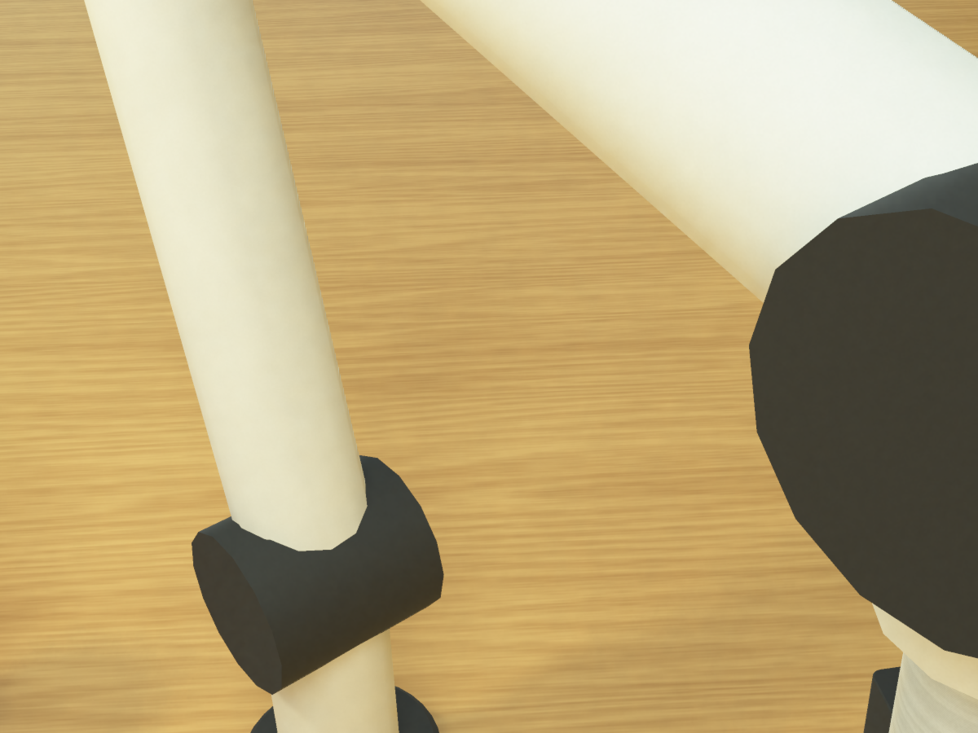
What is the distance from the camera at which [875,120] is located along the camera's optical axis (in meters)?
0.25

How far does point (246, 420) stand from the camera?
1.957ft

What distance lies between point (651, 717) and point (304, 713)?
244 mm

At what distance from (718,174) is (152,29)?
1.084ft

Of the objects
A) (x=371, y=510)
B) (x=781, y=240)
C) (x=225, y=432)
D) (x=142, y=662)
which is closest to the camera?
(x=781, y=240)

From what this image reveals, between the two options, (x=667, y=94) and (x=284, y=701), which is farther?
(x=284, y=701)

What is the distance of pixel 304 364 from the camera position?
596mm

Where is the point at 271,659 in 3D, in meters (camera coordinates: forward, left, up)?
(0.623, 0.108, -0.145)

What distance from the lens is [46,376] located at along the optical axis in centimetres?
115.0

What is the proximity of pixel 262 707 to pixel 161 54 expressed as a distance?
461 mm

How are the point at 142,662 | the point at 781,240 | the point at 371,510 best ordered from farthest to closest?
the point at 142,662, the point at 371,510, the point at 781,240

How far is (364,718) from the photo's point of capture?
2.272 feet

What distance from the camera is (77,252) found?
134.9cm

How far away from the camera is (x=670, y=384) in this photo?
44.08 inches

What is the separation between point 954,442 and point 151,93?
0.41 metres

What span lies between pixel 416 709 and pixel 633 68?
22.38 inches

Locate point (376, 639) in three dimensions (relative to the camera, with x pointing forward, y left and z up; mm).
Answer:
(673, 60, -146)

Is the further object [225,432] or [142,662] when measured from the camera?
[142,662]

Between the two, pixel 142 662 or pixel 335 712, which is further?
pixel 142 662

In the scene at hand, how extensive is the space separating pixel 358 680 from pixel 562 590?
0.862ft

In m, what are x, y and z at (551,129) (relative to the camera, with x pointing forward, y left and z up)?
(1.594, -0.079, 0.300)

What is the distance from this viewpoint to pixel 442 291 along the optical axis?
1.26 meters

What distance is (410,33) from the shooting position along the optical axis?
1.91 m
